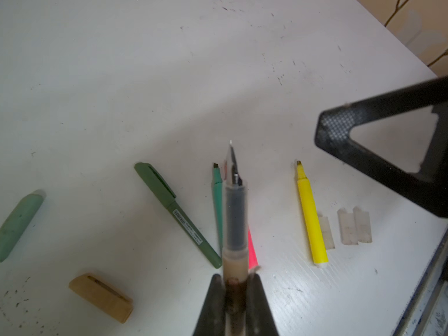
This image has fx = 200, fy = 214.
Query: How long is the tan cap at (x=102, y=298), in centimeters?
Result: 5.7 cm
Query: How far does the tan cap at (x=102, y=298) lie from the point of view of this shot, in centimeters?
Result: 17.0 cm
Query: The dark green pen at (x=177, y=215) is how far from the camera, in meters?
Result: 0.204 m
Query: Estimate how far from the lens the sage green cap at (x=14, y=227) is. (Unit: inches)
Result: 6.8 in
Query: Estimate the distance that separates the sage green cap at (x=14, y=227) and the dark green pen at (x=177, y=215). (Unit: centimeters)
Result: 14.0 cm
